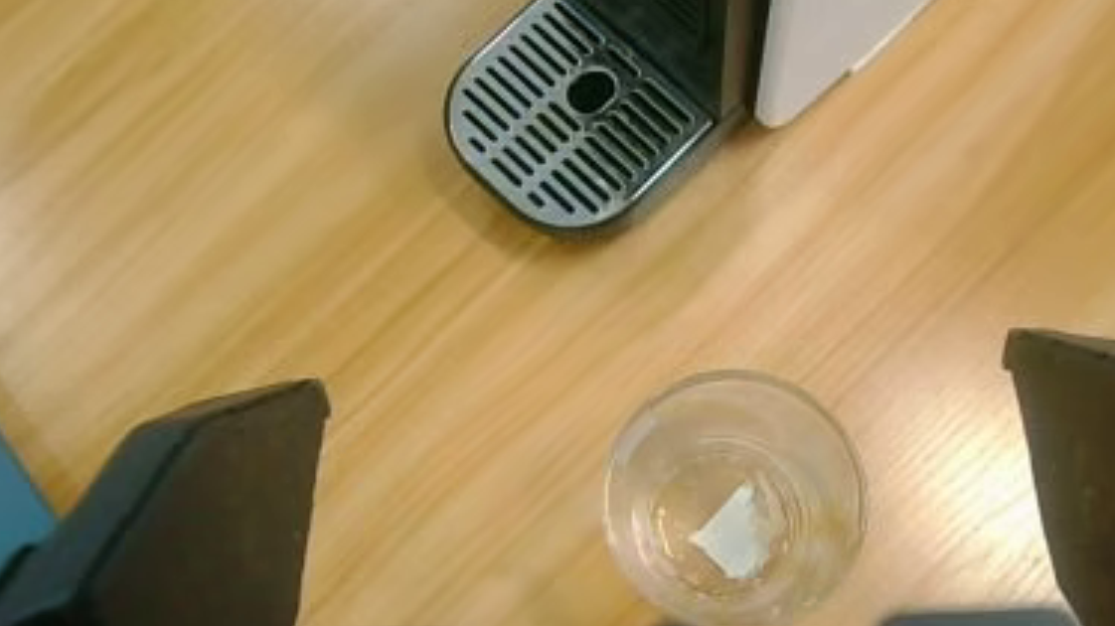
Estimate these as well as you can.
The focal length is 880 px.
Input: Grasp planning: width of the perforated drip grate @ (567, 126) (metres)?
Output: For the perforated drip grate @ (567, 126), the width is 0.082 m.
